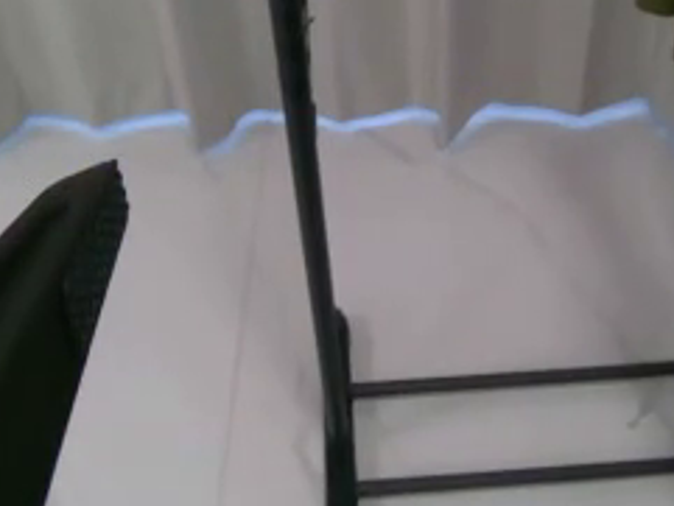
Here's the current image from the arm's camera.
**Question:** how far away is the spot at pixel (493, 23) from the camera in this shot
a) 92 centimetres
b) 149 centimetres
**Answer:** b

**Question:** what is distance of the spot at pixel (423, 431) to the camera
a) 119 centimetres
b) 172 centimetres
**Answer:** a

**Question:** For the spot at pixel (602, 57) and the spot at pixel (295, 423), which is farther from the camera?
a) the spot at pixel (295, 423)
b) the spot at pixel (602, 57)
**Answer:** b

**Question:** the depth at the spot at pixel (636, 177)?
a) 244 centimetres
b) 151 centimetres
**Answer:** b

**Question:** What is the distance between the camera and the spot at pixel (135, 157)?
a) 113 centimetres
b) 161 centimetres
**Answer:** b

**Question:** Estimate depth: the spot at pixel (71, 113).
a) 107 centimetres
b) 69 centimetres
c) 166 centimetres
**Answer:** c

